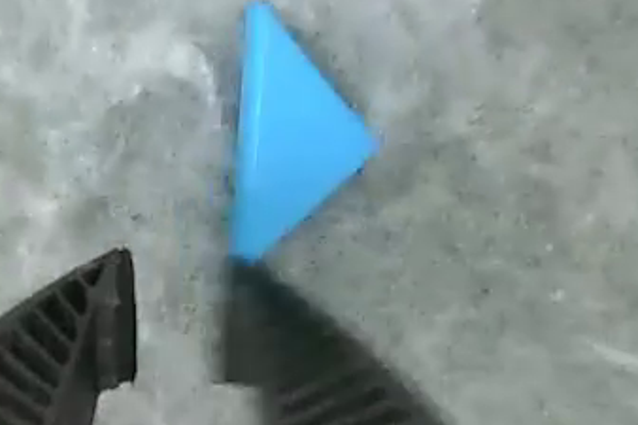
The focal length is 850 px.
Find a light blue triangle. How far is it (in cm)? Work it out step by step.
Location: (302, 144)
Endpoints: (237, 129), (375, 137)
Apparent size = sqrt((375 - 237)**2 + (137 - 129)**2) = 138 px
Physical size ~ 2.5 cm
Depth = focal length * physical size / apparent size = 850 * 2.5 / 138 = 15.4 cm
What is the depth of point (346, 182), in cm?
16.0
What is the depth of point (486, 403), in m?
0.168
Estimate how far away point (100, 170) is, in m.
0.153
